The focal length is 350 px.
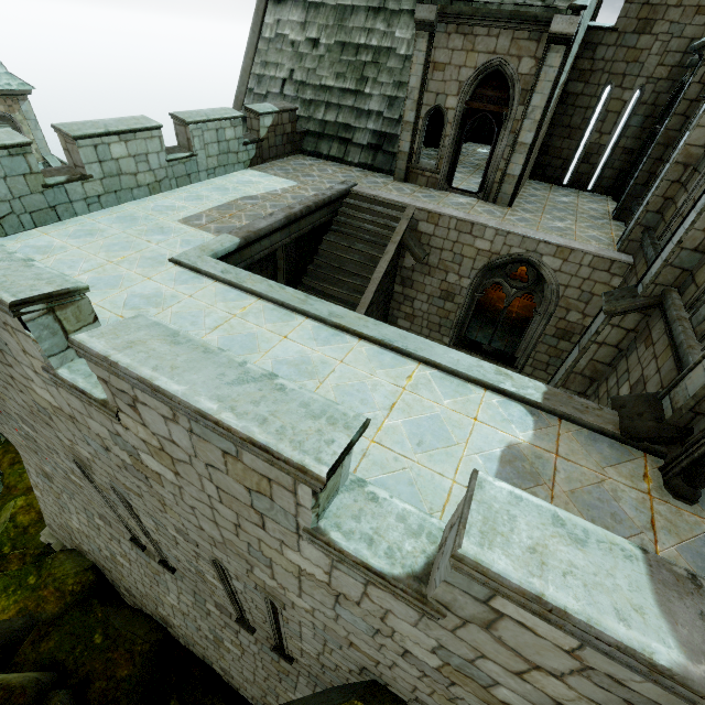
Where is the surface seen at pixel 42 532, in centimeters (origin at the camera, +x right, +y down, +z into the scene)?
(-1109, 644, 1260)

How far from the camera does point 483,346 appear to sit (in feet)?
43.9

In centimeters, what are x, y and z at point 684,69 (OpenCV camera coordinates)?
(1101, -937, 1169)

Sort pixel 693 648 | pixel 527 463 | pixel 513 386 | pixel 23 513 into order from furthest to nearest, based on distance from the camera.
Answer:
pixel 23 513, pixel 513 386, pixel 527 463, pixel 693 648

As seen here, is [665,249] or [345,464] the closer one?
[345,464]

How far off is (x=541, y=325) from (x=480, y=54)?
326 inches

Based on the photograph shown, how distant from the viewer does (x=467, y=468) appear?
4285mm

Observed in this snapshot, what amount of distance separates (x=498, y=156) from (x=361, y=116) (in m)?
5.91

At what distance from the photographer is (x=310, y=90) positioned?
1468cm

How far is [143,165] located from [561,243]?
11.7m

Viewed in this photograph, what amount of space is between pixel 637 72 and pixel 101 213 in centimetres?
1760

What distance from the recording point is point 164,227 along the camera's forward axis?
28.0ft

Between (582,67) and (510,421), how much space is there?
591 inches

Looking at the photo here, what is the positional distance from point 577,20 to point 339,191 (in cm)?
729

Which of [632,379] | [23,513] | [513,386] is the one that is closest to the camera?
[513,386]

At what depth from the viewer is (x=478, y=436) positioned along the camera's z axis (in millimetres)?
4660

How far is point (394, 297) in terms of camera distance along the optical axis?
1365 centimetres

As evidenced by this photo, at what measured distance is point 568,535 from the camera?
2068mm

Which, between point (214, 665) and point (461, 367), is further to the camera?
point (214, 665)

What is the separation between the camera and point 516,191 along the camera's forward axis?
11.8 metres

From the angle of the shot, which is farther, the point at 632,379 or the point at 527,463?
the point at 632,379

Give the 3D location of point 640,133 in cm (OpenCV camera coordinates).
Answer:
(1062, -806, 1299)

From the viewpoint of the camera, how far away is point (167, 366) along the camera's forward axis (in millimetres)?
2730
